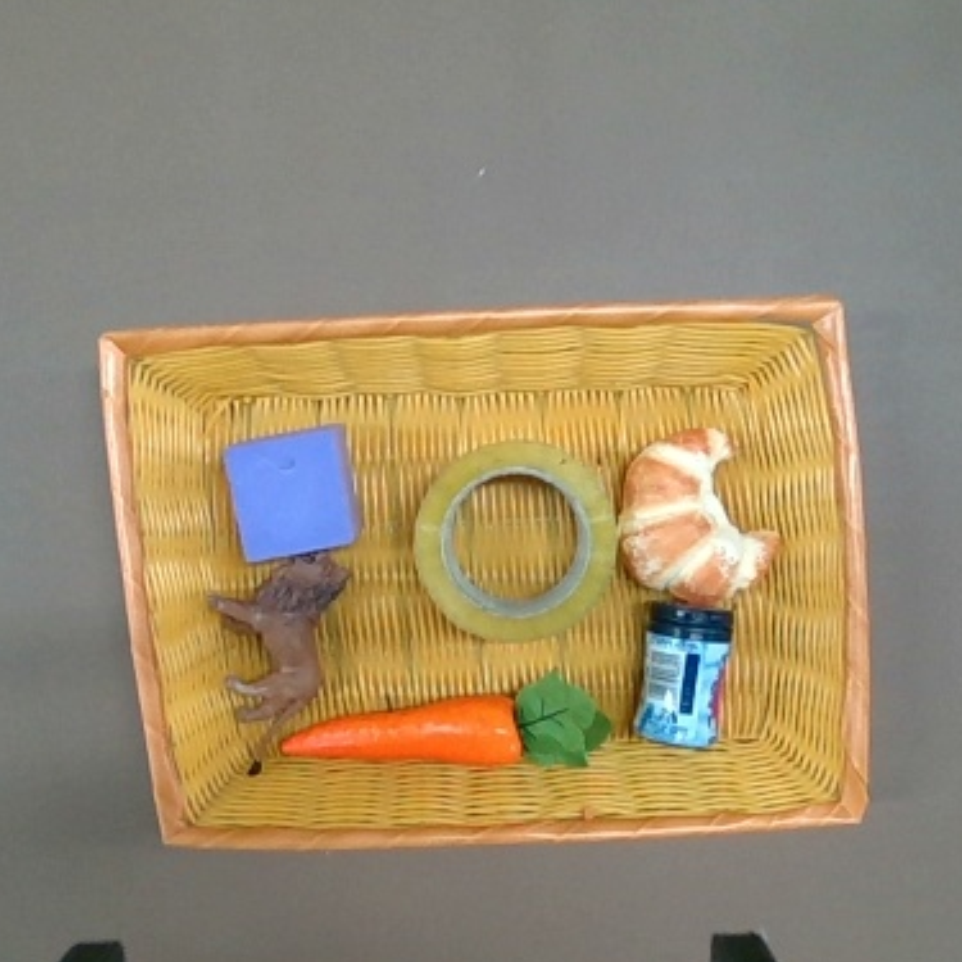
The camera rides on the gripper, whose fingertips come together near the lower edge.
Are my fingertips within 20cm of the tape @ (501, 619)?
no
